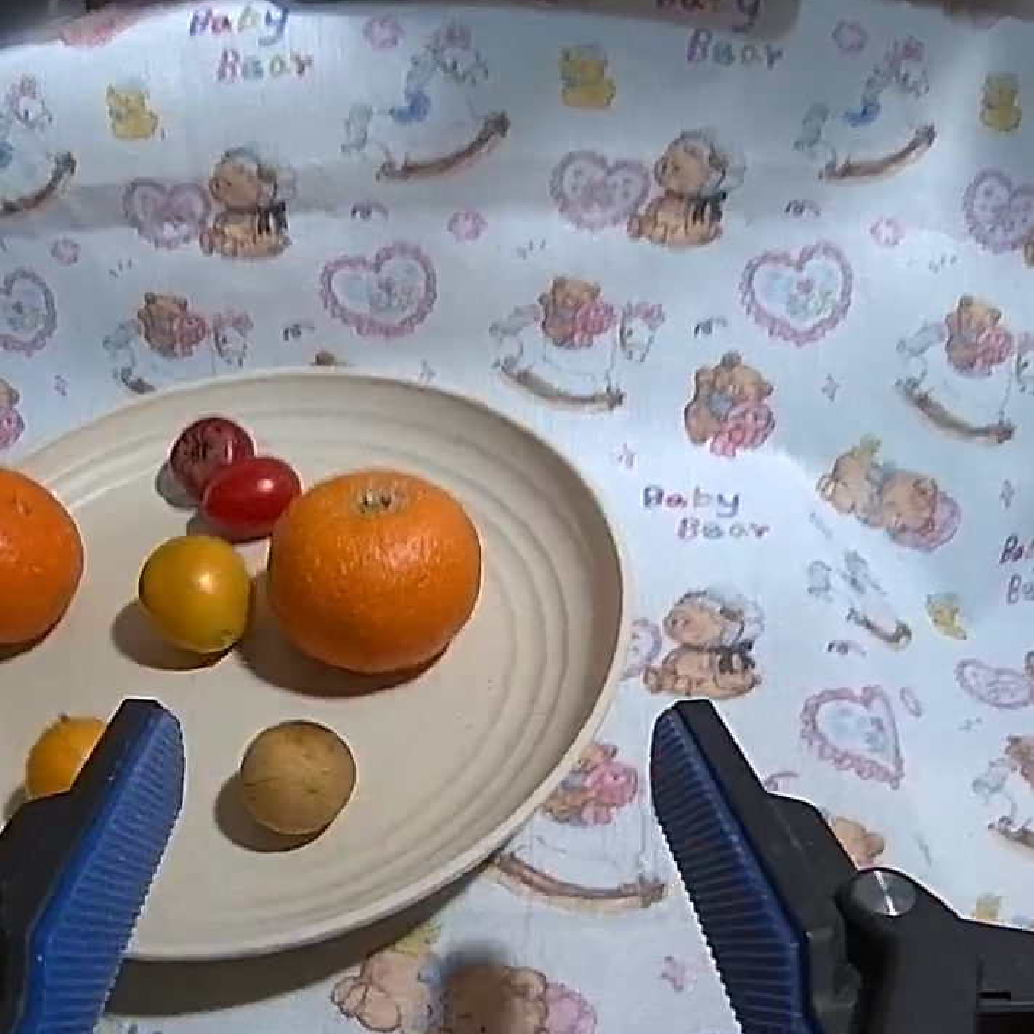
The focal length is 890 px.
Q: Is a left pan the correct fix for the red cherry tomato seen at (244, 494) being off-centre?
A: yes
Q: If this image were projected onto a see-through screen, is the red cherry tomato seen at (244, 494) on the right or left for viewers behind the screen?
A: right
